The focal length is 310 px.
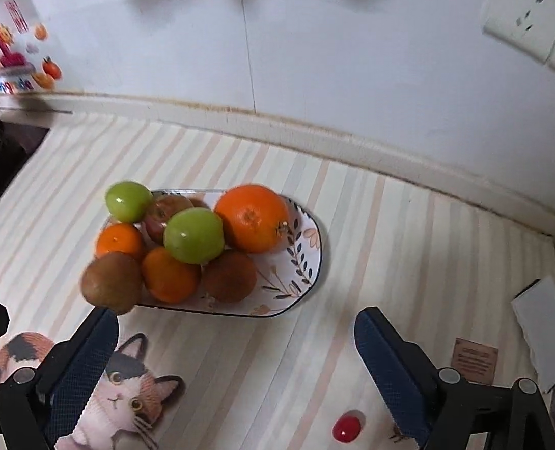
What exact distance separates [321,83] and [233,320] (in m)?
0.305

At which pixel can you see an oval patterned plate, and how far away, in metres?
(306, 264), 0.352 metres

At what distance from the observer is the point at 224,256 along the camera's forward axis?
314mm

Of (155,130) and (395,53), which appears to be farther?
(155,130)

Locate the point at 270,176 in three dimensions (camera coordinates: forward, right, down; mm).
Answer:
(442, -9, -69)

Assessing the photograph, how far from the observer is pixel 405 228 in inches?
15.67

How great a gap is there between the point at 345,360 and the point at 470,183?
0.986 ft

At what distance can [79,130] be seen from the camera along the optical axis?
1.678 ft

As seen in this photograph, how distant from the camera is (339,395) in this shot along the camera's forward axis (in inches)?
11.59

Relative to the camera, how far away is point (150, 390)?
291mm

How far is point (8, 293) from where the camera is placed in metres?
0.337

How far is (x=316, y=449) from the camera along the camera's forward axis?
0.863 feet

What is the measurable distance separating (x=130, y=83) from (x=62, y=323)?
40.1 centimetres

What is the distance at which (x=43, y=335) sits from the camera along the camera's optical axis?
31.1 centimetres

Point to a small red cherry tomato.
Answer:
[347, 427]

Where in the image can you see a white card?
[543,333]

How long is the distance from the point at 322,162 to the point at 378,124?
0.339 feet

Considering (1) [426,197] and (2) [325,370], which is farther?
(1) [426,197]

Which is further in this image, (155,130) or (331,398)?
(155,130)

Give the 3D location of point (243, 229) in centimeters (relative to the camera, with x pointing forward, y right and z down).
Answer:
(31.4, -3.4, 0.4)
